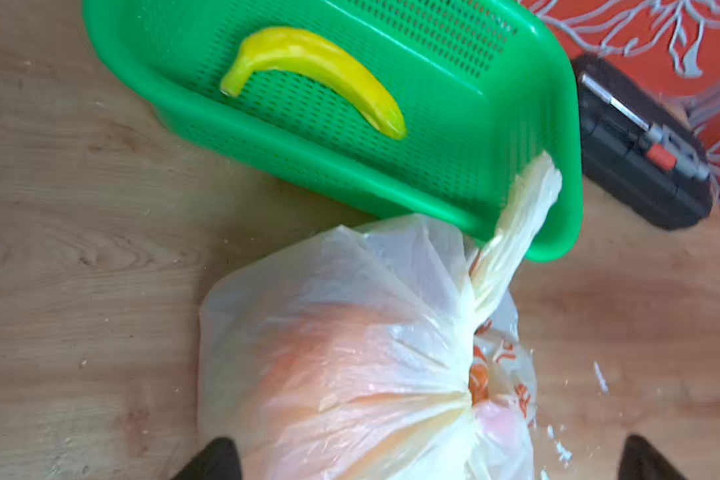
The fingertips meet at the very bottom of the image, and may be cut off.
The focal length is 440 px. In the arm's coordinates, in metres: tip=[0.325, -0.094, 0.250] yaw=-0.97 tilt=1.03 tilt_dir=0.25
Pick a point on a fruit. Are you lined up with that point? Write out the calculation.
Fruit: at (303, 354)
Going straight down, the gripper lands at: (271, 458)
Offset right in the picture ≈ 0.009 m
Offset up in the picture ≈ 0.043 m
Picture right, in the arm's axes = (cos(yaw), sin(yaw)) = (cos(-0.97), sin(-0.97)) = (0.565, -0.825)
Picture up, in the arm's axes = (-sin(yaw), cos(yaw)) = (0.825, 0.565)
Move = offset right × picture right + offset up × picture up = 0.009 × (0.565, -0.825) + 0.043 × (0.825, 0.565) = (0.041, 0.017) m
Target = tip + move = (0.325, -0.094) + (0.041, 0.017) = (0.366, -0.077) m
Length of the move = √(0.041² + 0.017²) = 0.044 m
Lined up (within 0.02 m)? 0.044 ≥ 0.02, so no
